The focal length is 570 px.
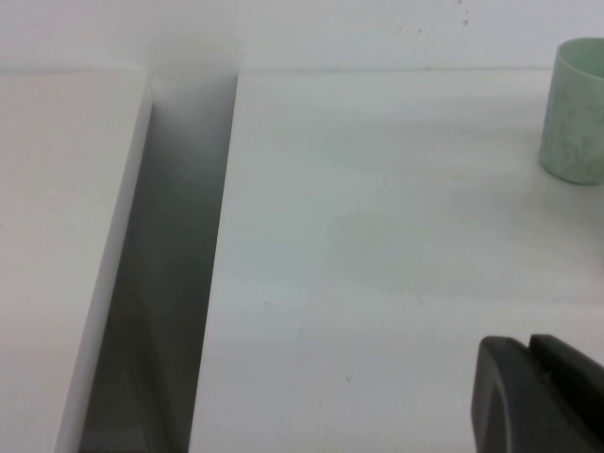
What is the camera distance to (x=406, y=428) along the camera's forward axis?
0.896ft

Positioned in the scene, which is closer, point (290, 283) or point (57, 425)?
point (57, 425)

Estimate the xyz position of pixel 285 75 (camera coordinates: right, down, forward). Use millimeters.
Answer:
(-13, -160, 573)

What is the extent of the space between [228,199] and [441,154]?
17.8 centimetres

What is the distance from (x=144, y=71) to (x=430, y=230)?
0.348 m

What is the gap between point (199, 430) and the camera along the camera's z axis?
27.1 cm

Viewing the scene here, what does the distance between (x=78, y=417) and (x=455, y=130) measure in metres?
0.365

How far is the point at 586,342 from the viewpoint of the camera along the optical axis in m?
0.314

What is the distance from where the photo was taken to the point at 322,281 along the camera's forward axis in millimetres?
348

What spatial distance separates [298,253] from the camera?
36.8cm

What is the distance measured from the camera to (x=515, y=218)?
398 millimetres

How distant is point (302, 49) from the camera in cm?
56.8

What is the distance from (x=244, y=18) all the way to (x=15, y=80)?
23.2 centimetres

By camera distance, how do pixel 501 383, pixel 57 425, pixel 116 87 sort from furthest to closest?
pixel 116 87
pixel 57 425
pixel 501 383

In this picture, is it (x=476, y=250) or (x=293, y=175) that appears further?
(x=293, y=175)

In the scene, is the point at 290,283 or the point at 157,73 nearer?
the point at 290,283

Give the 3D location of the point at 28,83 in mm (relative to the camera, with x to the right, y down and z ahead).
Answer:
(-260, -146, 555)

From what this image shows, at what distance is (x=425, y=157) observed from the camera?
0.459 m

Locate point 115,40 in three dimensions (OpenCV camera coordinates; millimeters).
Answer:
(-177, -188, 556)

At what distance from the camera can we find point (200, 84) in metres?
0.585

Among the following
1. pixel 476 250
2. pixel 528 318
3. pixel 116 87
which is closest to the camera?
pixel 528 318

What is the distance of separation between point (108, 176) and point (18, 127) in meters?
0.119

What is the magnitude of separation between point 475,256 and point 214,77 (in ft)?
1.113
